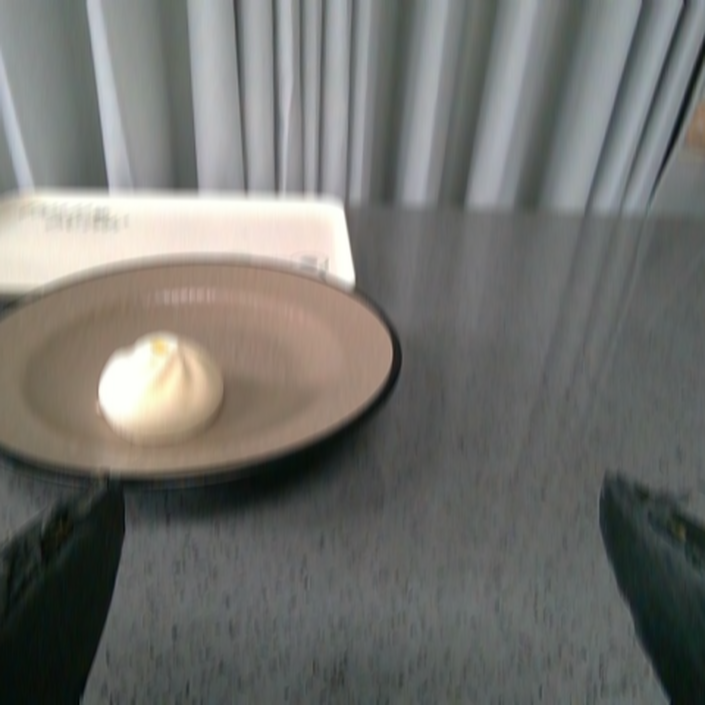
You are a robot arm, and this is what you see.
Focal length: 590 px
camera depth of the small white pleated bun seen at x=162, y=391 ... 260mm
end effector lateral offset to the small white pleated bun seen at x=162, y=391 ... 71mm to the left
